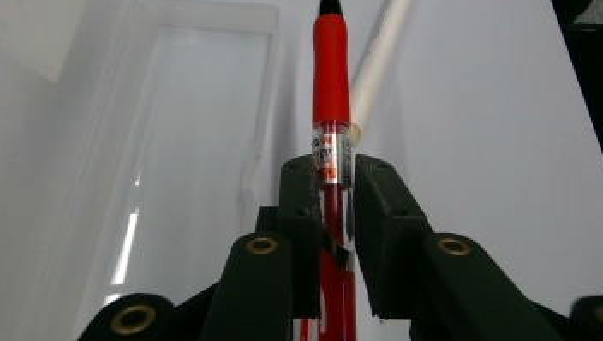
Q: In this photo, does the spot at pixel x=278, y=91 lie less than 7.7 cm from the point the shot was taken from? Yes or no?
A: no
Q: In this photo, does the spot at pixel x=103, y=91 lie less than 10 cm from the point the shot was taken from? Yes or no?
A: no
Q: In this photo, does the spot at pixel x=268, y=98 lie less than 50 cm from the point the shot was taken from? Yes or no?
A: yes
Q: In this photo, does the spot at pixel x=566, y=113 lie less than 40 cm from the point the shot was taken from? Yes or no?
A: yes
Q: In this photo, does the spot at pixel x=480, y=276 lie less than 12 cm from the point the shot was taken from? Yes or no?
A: yes
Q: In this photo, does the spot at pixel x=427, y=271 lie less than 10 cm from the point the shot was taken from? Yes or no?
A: yes
